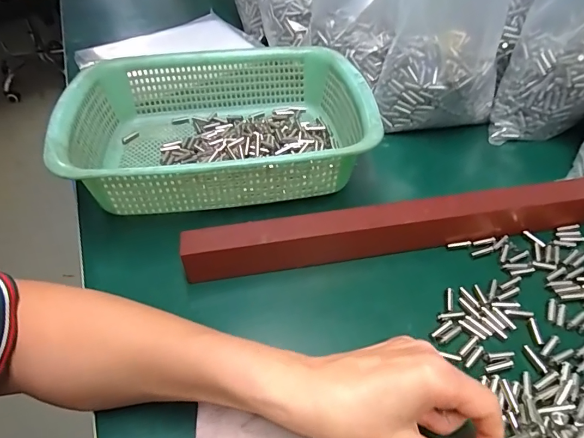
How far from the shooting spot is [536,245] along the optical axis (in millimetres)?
355

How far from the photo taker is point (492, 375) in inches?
10.90

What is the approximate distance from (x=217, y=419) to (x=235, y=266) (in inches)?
4.66

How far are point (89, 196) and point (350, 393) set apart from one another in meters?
0.280

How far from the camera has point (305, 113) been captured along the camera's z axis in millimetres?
523

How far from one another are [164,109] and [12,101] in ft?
7.139

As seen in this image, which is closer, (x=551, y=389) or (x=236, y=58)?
(x=551, y=389)

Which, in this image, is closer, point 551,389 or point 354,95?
point 551,389

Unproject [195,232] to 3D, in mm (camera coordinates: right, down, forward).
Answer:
(-79, 11, 338)

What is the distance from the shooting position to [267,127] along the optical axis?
476mm

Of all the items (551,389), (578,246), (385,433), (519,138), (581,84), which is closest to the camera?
(385,433)

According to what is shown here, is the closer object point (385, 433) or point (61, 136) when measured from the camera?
point (385, 433)

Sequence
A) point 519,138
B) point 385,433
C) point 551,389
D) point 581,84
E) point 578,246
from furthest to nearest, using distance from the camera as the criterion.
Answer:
point 519,138 > point 581,84 > point 578,246 > point 551,389 > point 385,433

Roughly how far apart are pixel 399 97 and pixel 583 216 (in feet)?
0.722

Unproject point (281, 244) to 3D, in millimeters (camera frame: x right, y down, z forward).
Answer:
(-8, 20, 330)

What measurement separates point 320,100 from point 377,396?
0.391 metres

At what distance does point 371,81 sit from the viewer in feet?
1.695

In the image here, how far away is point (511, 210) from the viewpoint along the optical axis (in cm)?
35.0

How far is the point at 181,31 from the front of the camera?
2.174ft

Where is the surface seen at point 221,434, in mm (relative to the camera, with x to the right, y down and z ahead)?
(-44, 135, 259)

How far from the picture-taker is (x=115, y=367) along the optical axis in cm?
24.4

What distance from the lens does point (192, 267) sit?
0.334 m

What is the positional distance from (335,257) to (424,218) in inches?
3.21
